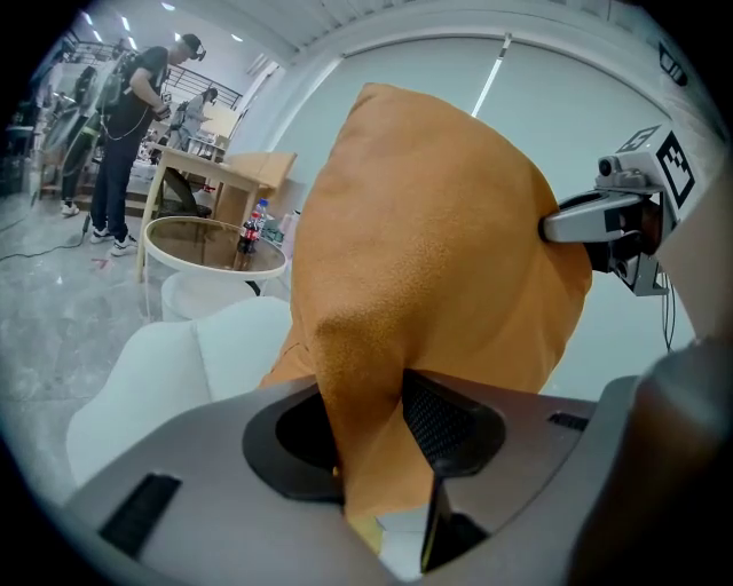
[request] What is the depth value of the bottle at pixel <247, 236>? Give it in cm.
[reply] The depth is 53.3 centimeters.
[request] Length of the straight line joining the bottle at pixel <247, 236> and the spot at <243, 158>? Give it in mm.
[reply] About 1579 millimeters apart.
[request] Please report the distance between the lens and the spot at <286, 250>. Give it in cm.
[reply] 91.0 centimeters or so.
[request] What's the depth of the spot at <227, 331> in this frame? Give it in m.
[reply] Looks like 0.282 meters.
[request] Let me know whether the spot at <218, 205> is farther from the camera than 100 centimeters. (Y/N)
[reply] Y.
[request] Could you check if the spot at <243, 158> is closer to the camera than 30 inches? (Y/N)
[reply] N.
